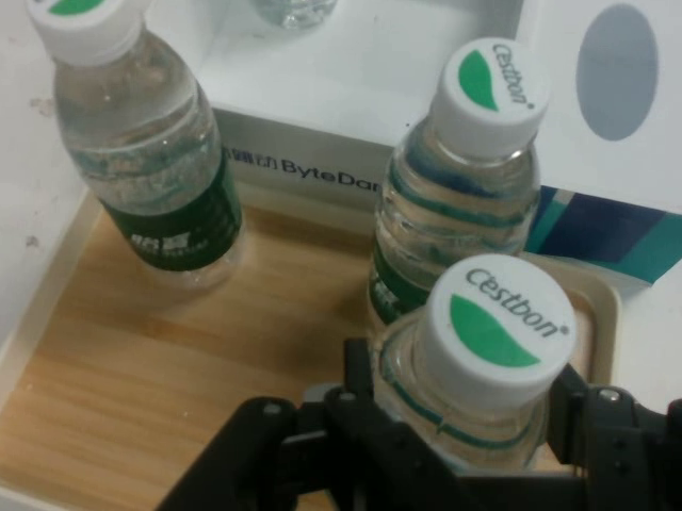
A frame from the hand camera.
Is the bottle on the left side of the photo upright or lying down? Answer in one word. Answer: Upright
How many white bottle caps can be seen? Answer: There are three white bottle caps in view.
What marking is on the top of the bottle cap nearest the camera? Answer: It has a green leaf-like shape and the word Cestbon.
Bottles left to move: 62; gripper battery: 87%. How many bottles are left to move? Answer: There are 62 bottles left to move.
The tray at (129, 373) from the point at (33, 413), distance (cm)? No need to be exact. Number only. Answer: 5
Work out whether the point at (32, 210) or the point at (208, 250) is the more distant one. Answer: point at (32, 210)
